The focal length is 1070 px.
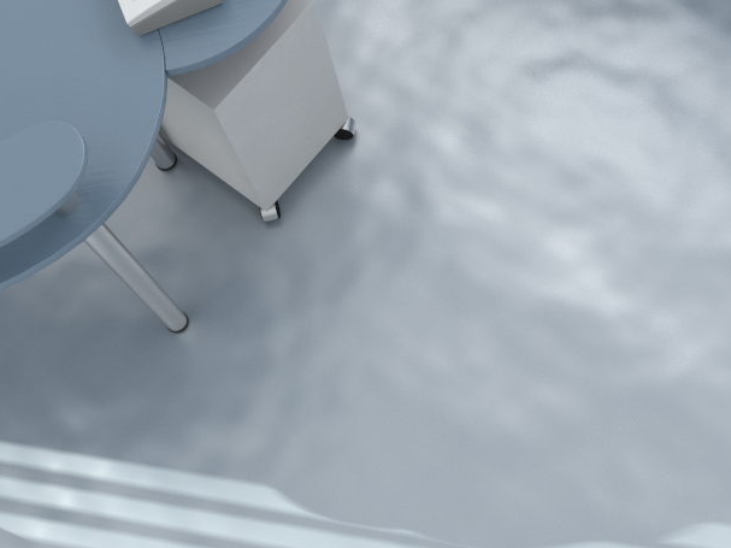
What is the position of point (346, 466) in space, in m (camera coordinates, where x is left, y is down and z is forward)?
(0.05, 0.49, 2.70)

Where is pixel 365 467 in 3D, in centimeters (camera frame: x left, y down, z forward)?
(0, 49, 269)

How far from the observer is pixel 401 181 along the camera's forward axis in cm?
297

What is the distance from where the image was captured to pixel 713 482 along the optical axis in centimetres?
257

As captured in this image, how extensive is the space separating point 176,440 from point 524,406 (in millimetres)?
905

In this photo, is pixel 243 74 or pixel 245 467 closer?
pixel 243 74

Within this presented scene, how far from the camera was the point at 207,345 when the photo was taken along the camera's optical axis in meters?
2.87

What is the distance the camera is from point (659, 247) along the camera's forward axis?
110 inches

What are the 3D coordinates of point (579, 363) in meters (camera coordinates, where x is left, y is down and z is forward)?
(-0.55, 0.23, 2.72)

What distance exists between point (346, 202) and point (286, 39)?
602mm

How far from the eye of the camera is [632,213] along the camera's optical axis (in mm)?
2851

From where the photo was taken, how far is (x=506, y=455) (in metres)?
2.66

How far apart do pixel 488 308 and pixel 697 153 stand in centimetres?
72

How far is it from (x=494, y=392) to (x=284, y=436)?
55 centimetres

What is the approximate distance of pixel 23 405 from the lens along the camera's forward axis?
9.43ft

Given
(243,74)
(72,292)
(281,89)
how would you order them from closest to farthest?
1. (243,74)
2. (281,89)
3. (72,292)

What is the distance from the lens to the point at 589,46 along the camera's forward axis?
3.05 meters

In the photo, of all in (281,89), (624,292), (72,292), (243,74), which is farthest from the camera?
(72,292)

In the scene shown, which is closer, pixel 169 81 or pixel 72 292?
pixel 169 81

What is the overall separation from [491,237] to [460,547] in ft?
2.73

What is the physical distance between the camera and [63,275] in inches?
118

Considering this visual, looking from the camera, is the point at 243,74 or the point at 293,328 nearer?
the point at 243,74

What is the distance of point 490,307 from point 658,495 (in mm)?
647
